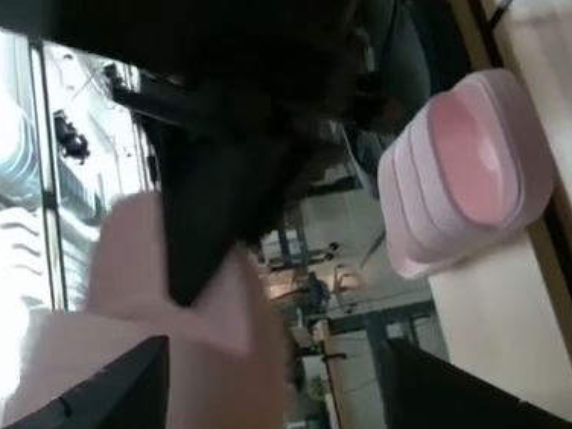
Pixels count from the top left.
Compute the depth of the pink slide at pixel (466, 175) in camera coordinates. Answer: 29.4 cm.
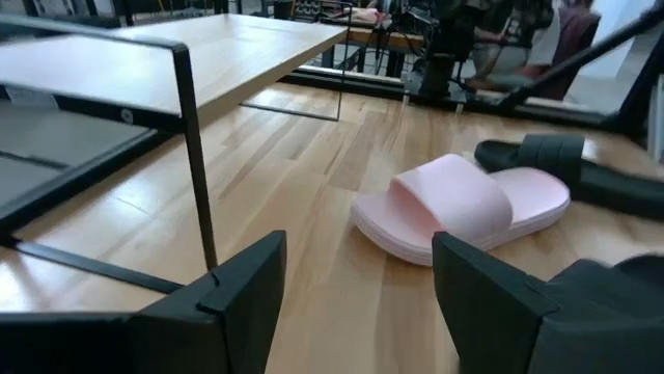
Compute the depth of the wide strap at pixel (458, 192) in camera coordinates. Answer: 30.4 cm.
